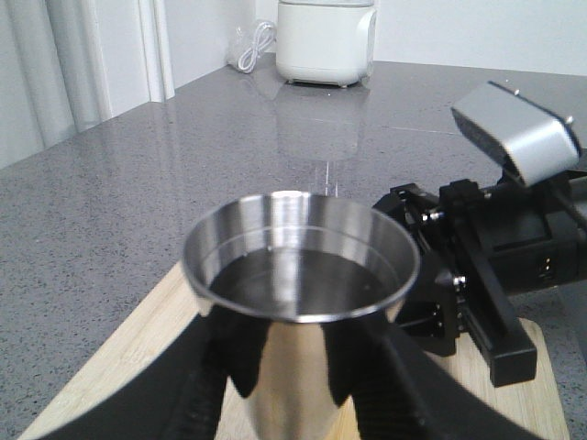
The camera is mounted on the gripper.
Determine the distance from the white appliance at 325,41 to the steel jigger at 297,275. (Unit: mm) A rough figure will do. Just the number.

901

Determine the distance from the point at 94,236 to the point at 235,47. (Unit: mm) A rough figure will do. Just the number.

813

Determine the distance from the point at 344,80 to the point at 456,240. (Unit: mm) A rough figure will do. Just the number.

789

Determine the distance from the point at 239,152 to the point at 343,419. (Unit: mm) A rough figure will do. Just the number.

448

Tell me the distance from the viewpoint to the white appliance at 325,41. (Unit: mm) A rough figure will do. Just the number.

940

Report the depth difference of the point at 344,80 with respect to the point at 456,240. (Unit: mm) A rough figure will do. Just the number.

736

